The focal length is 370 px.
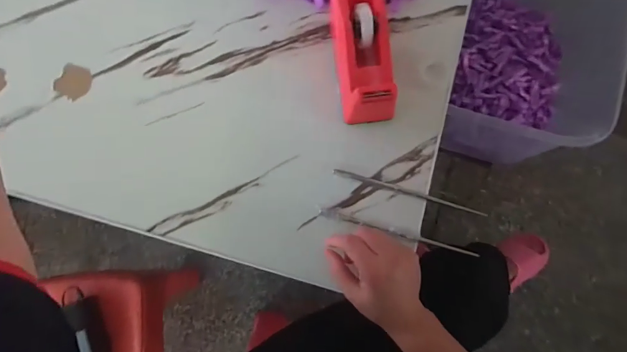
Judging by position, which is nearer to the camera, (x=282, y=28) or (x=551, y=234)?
(x=282, y=28)

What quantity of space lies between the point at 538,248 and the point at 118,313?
990mm

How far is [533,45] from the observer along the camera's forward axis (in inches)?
30.69

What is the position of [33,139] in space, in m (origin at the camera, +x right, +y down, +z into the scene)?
(-0.341, -0.045, 0.453)

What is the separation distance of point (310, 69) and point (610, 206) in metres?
1.185

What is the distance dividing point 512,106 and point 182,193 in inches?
26.14

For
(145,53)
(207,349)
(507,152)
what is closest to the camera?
(145,53)

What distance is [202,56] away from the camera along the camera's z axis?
1.530 feet

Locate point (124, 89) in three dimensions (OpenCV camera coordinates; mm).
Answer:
(-238, -110, 466)

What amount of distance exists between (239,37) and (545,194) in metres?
1.135

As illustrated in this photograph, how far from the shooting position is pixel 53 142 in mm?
464

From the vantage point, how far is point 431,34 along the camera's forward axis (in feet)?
1.561

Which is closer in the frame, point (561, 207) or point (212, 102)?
point (212, 102)

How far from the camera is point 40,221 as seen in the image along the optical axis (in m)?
1.152

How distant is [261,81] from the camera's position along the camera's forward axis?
47.5cm

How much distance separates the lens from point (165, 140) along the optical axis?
500mm

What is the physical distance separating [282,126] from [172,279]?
81.3 centimetres

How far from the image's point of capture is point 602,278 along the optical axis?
111.7 cm

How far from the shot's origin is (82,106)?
0.461 meters

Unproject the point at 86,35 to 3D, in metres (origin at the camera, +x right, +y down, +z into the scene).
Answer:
(-0.296, -0.185, 0.482)

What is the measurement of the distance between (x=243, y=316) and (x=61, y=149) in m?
0.770

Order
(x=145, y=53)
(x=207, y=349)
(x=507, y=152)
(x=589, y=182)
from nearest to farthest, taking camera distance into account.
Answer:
(x=145, y=53)
(x=507, y=152)
(x=207, y=349)
(x=589, y=182)

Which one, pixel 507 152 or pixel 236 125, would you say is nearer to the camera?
pixel 236 125
